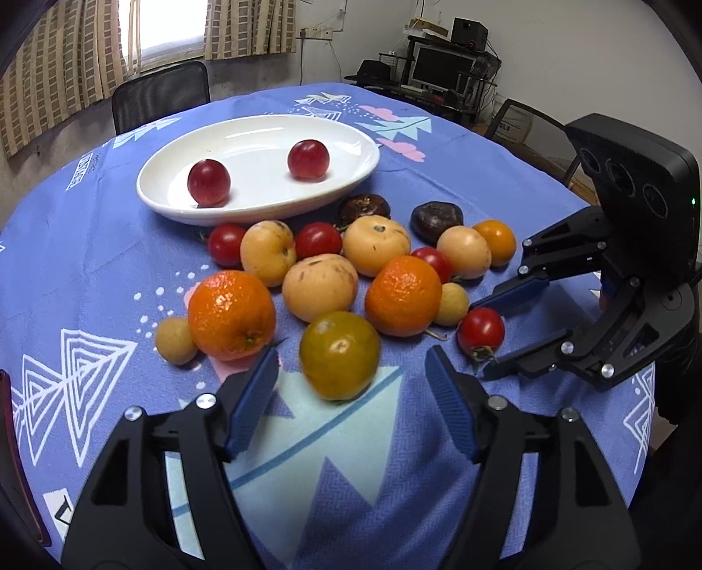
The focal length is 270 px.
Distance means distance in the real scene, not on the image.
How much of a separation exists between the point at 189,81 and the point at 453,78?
1.47 metres

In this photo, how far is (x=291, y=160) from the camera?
231mm

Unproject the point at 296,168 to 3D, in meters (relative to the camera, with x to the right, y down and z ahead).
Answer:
(-0.050, -0.102, 0.232)

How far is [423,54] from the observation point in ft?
4.22

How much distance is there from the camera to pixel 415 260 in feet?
0.47

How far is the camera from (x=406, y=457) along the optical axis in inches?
4.07

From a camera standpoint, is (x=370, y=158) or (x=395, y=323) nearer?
(x=395, y=323)

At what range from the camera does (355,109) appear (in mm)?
464

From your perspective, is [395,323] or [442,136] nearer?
[395,323]

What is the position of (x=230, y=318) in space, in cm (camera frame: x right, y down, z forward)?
(-5.3, 1.8, 11.0)

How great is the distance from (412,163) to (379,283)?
24.7 centimetres

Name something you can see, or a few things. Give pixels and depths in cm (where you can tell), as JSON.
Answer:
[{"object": "white plate", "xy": [259, 169], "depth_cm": 26.0}, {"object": "cloth", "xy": [110, 263]}, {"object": "red tomato", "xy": [481, 332], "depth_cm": 13.7}, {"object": "green-yellow citrus", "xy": [339, 355], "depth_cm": 11.0}]

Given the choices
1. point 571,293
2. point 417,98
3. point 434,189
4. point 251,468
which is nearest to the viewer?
point 251,468

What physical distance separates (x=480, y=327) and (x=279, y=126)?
348 mm

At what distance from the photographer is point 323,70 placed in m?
1.25

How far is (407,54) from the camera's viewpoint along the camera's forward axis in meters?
1.35

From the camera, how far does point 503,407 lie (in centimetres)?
6.7

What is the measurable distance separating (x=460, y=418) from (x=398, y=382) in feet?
0.19
